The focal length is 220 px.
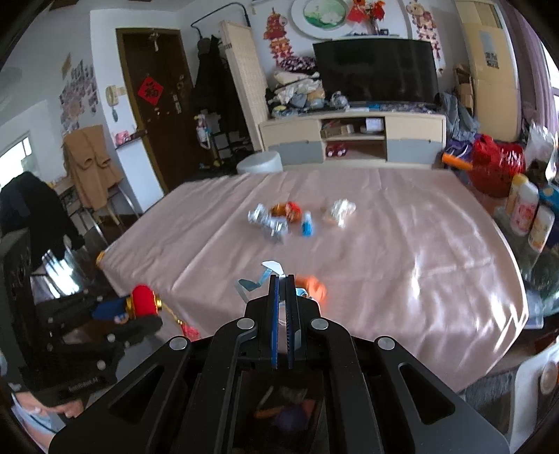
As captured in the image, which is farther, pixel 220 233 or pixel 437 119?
pixel 437 119

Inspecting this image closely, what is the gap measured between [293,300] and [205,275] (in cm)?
30.5

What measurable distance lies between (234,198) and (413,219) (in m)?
0.465

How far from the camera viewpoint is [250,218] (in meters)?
0.447

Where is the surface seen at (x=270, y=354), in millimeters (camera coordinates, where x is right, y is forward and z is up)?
(-3, 67, -44)

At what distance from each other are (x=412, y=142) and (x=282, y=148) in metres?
1.030

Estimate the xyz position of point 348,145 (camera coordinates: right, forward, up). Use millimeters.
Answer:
(582, 1630, 707)

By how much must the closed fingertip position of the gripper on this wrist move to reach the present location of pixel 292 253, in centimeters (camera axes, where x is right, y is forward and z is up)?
(2.2, 23.7, -0.3)

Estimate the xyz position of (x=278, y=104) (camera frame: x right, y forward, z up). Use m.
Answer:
(-0.003, 1.675, 1.113)

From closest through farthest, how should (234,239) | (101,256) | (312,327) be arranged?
(312,327) → (234,239) → (101,256)

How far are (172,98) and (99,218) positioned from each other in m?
1.782

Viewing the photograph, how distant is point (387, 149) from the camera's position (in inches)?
53.78

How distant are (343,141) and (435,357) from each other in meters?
1.720

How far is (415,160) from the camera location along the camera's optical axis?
130.7 cm

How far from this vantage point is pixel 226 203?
589 mm

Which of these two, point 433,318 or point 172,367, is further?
point 433,318

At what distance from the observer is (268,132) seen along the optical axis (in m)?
1.627

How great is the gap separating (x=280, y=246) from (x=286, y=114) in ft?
5.245

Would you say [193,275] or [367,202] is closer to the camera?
[193,275]

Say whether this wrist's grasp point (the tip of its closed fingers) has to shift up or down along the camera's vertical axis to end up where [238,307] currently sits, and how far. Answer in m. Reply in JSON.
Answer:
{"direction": "down", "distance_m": 0.075}

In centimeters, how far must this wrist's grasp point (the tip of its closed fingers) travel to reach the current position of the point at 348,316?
15.8

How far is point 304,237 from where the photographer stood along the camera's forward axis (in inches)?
15.50

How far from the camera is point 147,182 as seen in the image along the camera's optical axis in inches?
66.27

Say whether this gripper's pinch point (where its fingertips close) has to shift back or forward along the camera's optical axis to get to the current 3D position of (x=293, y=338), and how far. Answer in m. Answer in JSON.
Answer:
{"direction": "back", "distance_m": 0.055}

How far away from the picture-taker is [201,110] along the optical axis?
6.806 ft

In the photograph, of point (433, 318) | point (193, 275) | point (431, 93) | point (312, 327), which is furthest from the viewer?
point (431, 93)

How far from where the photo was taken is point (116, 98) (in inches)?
46.45
